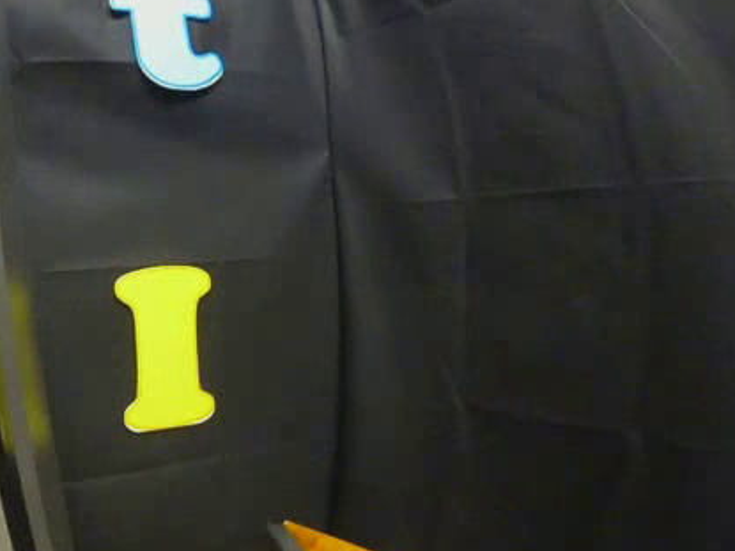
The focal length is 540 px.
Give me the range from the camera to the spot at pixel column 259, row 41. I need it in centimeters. 81.5 cm.
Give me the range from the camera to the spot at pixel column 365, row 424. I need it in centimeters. 91.0 cm.
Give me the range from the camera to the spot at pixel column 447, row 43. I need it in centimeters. 77.6 cm.
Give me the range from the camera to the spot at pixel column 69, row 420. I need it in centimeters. 63.5 cm.
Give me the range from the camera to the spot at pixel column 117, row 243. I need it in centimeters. 67.6 cm.
